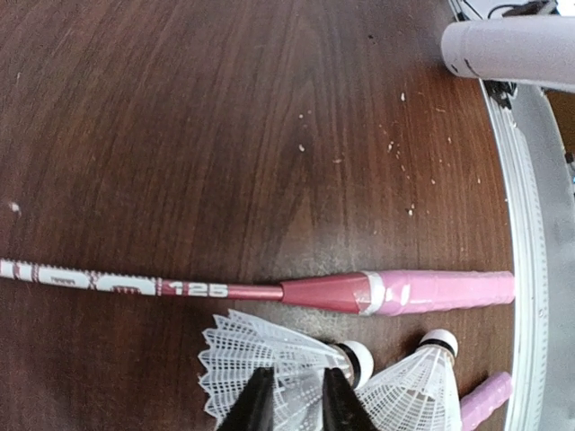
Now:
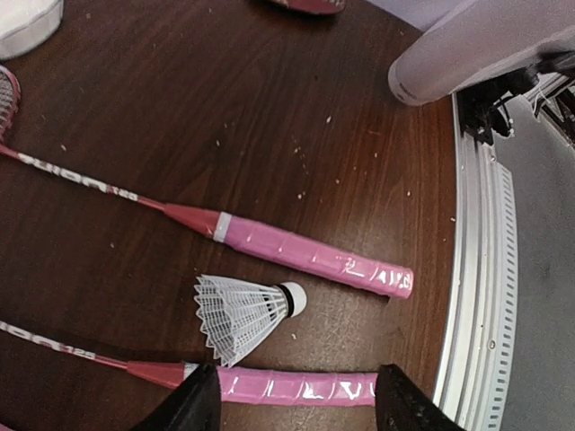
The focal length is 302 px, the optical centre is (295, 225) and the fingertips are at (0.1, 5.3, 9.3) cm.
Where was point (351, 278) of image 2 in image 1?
[481, 302]
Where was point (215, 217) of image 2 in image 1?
[363, 286]
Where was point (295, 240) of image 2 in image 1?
[442, 282]
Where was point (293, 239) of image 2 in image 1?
[441, 281]
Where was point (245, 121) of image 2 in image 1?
[323, 107]
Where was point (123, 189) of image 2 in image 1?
[194, 283]
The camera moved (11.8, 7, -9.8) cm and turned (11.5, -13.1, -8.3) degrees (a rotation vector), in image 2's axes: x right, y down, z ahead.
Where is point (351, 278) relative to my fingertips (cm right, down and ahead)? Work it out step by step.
In image 1: (481, 302)
Lens distortion: too large to triangulate
Depth by eye ≈ 23.7 cm
Right of the camera ≈ 4.5 cm
Down from the camera ≈ 4.3 cm
Offset = (right, down, depth) - fingertips = (4.5, 4.3, 23.7) - (0.1, 5.3, 9.3) = (4.4, -1.0, 14.4) cm
Between the fingers? no
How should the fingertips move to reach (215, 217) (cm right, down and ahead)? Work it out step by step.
In image 1: (363, 286)
Lens distortion: small
Corrected for the turn = (363, 286) rotated by (-11.5, 13.1, 8.3) degrees = (433, 377)
Disparity in x = 433 - 215 = 218 px
Pixels from centre = 433 - 295 = 138 px
Depth = (focal length × move right - pixels from centre × move ahead) / disparity = (302 × 11.8 - 138 × (-9.8)) / 218 = (3563.6 - (-1352.4)) / 218 = 4916 / 218 = 22.6 cm
Right of the camera = (x - centre x) × depth / focal length = (215 - 295) × 22.6 / 302 = -6.0 cm
Down from the camera = (y - centre y) × depth / focal length = (217 - 225) × 22.6 / 302 = -0.6 cm
Offset = (right, down, depth) - fingertips = (-6.0, -0.6, 22.6) - (0.1, 5.3, 9.3) = (-6.1, -5.9, 13.3) cm
Between the fingers? no
